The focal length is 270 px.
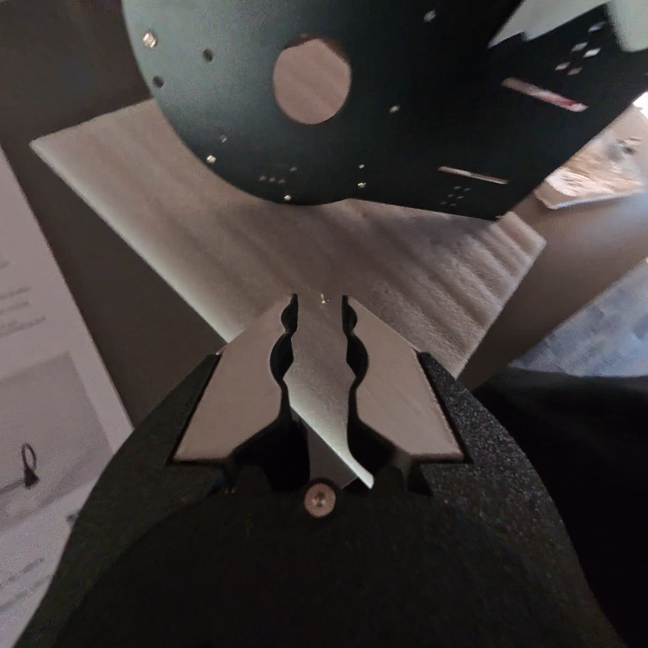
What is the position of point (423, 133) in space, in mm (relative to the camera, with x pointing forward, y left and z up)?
(173, -63, 121)

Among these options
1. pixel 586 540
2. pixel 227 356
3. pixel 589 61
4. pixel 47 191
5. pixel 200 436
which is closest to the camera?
pixel 200 436

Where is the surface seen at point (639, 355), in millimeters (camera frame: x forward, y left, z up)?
(1805, -2092, -210)

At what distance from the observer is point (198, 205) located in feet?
0.627

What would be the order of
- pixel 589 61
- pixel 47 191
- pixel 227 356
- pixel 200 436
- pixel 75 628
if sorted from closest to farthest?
1. pixel 75 628
2. pixel 200 436
3. pixel 227 356
4. pixel 589 61
5. pixel 47 191

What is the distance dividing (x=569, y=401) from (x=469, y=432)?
0.524ft

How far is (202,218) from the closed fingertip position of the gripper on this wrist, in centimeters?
10.9

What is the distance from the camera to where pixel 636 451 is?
0.436ft

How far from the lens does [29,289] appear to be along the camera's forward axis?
15.4cm

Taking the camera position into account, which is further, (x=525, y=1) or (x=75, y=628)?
(x=525, y=1)

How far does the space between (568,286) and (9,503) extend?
0.415 meters

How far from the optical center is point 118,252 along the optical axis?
0.564 feet

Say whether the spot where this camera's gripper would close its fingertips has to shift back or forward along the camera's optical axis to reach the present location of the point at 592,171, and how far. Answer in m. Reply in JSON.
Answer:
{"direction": "forward", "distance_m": 0.178}

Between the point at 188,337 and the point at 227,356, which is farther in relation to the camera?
the point at 188,337

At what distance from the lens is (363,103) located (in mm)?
153

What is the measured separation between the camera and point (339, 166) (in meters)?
0.187

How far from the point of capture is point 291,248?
7.76 inches

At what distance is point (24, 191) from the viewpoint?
0.558 ft

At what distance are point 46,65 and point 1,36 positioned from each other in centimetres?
3.8

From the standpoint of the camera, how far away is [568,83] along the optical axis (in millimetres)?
156

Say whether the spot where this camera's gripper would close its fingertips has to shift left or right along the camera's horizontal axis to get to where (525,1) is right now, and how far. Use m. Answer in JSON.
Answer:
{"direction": "right", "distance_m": 0.088}

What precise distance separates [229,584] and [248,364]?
5.5 centimetres

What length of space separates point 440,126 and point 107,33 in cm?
28.1

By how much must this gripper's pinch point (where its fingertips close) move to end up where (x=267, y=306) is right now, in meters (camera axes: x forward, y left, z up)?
(0.026, 0.037, -0.003)

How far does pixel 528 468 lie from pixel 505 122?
209 mm

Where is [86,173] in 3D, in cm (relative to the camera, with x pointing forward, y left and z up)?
(18.0, 15.7, 10.0)

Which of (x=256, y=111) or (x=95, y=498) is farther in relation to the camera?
(x=256, y=111)
